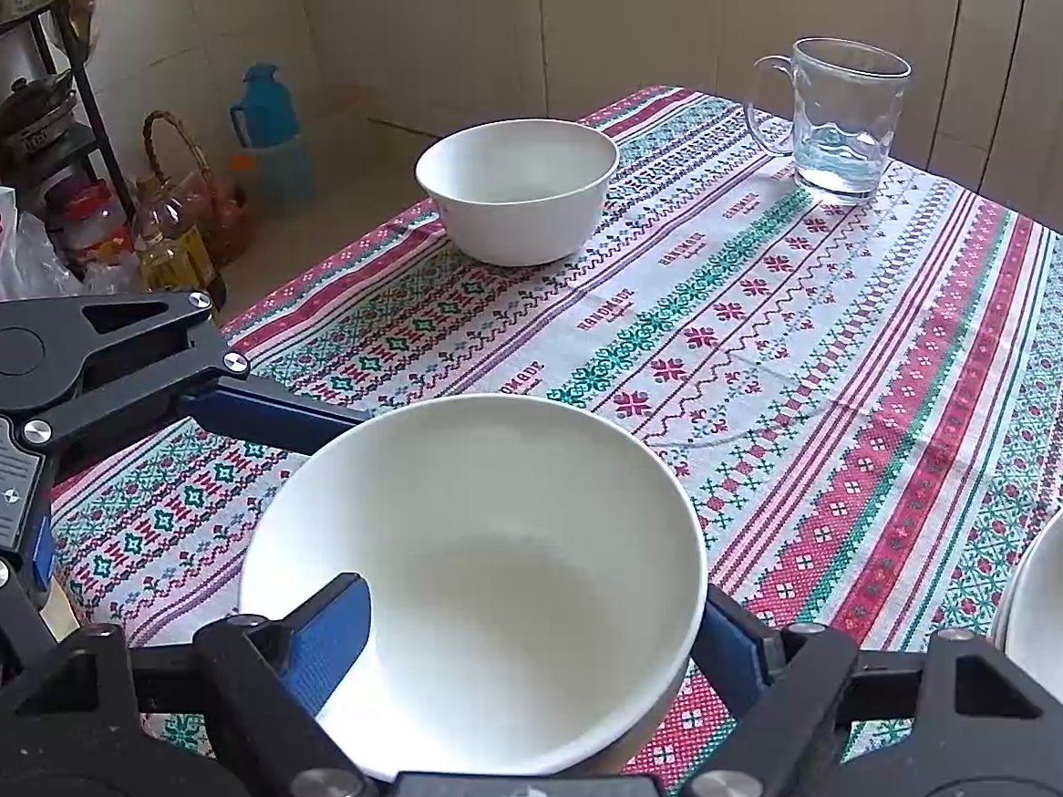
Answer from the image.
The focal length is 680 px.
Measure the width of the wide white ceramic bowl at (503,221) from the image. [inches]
Around 3.4 inches, I'd say.
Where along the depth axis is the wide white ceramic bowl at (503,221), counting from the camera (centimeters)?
32.4 centimeters or so.
